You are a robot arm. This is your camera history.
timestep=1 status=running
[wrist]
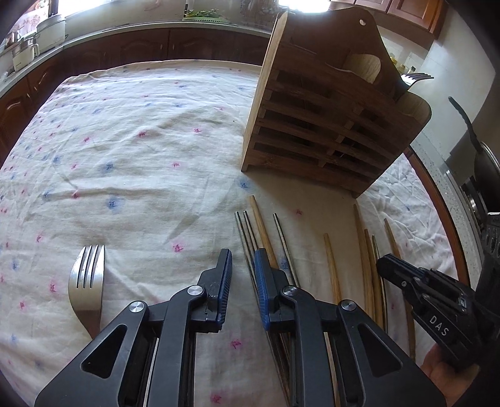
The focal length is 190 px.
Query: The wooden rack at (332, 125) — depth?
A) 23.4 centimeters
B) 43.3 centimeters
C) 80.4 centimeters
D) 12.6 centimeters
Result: D
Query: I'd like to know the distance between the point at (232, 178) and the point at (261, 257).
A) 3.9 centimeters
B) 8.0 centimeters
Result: B
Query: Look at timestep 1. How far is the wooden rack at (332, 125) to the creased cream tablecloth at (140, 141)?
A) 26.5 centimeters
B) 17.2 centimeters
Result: B
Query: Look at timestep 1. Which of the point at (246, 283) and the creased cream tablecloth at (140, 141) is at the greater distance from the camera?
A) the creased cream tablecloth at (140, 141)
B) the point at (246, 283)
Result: A
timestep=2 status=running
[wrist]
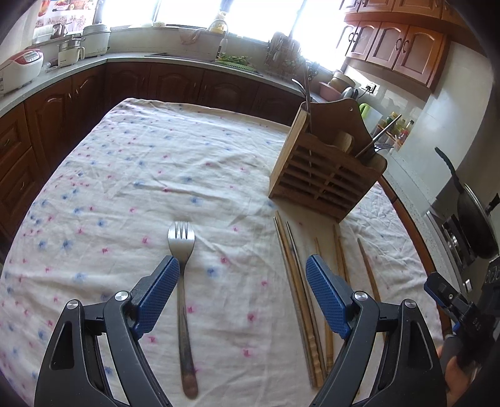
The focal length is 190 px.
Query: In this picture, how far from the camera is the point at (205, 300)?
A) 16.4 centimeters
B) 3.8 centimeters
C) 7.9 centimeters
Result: A
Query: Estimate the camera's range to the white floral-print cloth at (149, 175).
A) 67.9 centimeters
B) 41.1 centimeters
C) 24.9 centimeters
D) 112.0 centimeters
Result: C
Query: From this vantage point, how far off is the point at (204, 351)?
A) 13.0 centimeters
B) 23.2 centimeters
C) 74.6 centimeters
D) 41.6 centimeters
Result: A
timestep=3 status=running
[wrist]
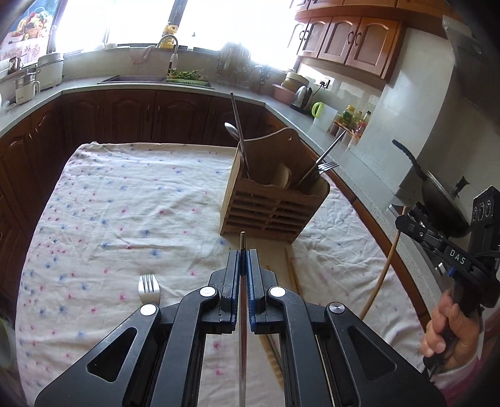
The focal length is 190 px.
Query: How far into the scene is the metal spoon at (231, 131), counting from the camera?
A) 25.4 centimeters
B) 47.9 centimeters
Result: A
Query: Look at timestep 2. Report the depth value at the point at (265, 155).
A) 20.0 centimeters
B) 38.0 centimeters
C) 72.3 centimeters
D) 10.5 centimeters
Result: B
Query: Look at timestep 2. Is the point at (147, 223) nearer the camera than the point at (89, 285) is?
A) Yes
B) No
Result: B
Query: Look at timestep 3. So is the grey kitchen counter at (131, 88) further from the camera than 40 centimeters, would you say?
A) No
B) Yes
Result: B
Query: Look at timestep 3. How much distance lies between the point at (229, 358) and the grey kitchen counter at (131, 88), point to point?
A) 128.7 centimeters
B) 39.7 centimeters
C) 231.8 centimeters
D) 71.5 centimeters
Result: A
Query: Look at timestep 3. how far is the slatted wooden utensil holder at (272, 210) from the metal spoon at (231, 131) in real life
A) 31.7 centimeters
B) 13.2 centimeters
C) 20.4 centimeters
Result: B
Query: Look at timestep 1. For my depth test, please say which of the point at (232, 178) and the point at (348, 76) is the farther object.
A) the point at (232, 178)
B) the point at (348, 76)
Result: A
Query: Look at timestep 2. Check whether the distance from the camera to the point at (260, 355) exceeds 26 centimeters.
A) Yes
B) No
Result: B
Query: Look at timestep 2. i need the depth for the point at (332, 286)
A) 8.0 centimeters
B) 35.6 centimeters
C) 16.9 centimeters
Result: A
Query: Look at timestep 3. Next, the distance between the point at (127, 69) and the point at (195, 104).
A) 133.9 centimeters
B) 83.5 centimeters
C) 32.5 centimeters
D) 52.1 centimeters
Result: B
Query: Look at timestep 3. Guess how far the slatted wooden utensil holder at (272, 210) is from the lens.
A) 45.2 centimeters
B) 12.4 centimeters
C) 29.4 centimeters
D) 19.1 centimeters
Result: C
